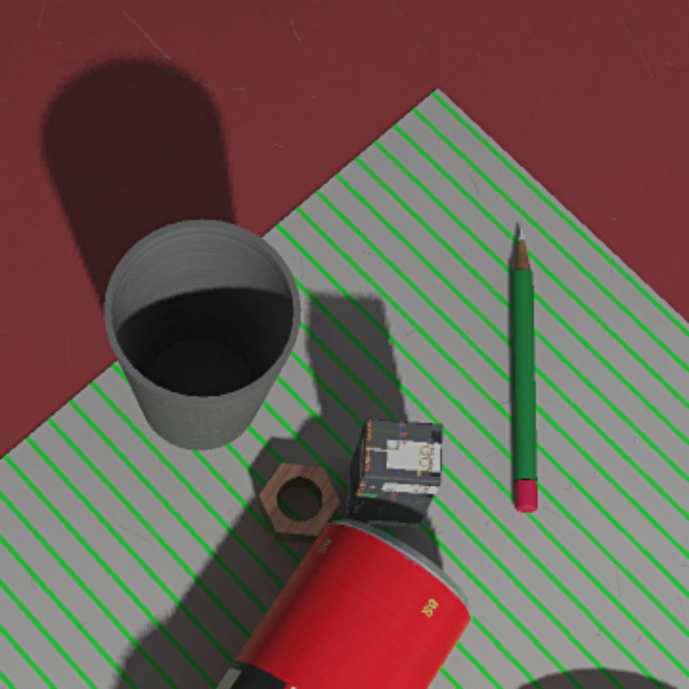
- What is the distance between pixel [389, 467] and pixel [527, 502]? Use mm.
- 99 mm.
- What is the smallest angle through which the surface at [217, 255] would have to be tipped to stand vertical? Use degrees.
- 7°.
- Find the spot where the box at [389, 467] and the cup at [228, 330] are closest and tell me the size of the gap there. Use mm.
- 41 mm.
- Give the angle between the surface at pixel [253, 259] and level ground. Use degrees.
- 83°.
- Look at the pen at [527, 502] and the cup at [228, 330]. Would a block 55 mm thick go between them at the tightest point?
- Yes.
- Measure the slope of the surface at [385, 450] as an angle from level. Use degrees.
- 0°.
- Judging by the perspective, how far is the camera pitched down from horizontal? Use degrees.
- 70°.
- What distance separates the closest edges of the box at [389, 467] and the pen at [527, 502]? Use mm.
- 43 mm.
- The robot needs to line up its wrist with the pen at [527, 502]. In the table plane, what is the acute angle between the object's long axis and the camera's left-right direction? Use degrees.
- 89°.
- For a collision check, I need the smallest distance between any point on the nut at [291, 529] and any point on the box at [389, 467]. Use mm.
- 4 mm.
